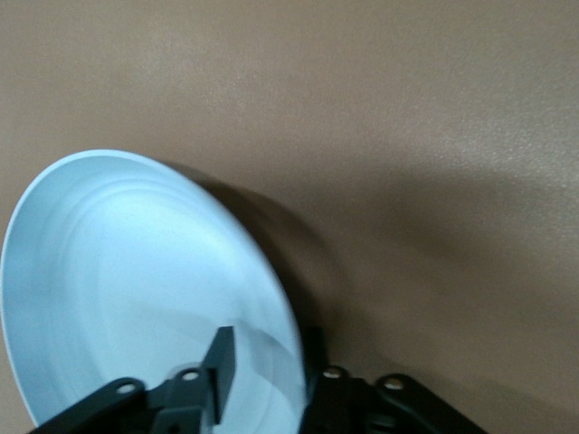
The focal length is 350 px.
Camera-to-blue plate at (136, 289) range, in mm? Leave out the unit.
194
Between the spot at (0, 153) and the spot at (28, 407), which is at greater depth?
spot at (0, 153)
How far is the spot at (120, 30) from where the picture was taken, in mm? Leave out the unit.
196
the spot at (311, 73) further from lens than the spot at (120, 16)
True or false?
false
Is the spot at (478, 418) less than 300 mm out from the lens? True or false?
true
